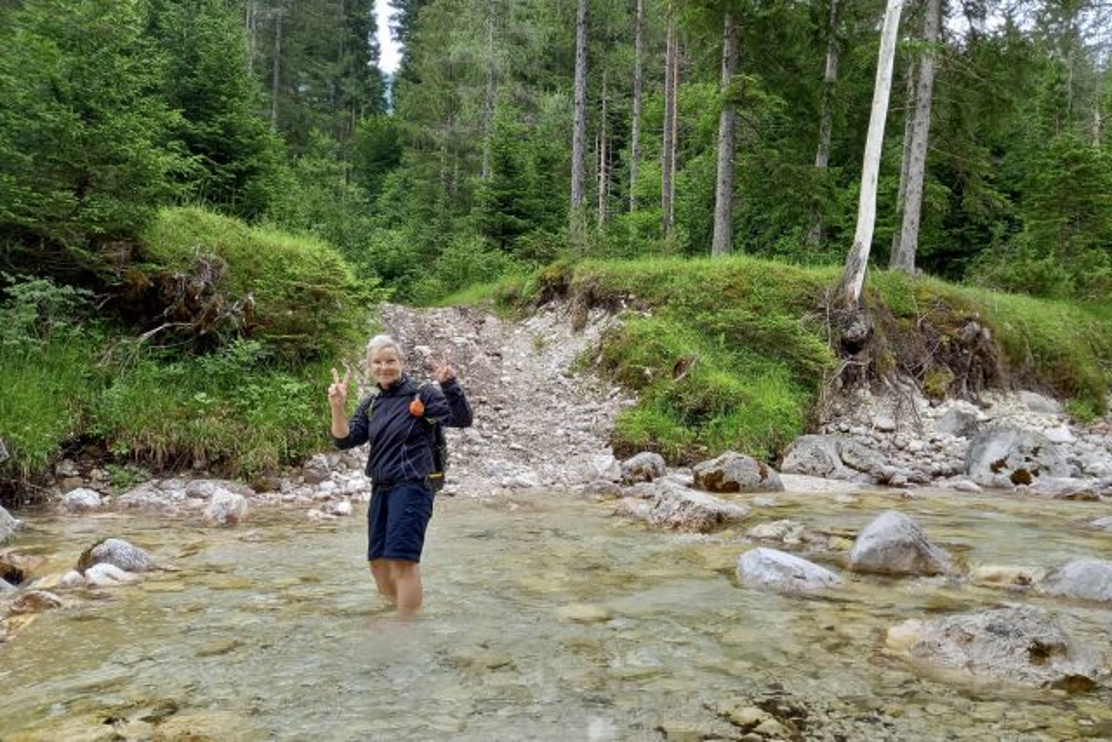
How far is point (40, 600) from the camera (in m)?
5.109
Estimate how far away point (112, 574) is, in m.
5.797
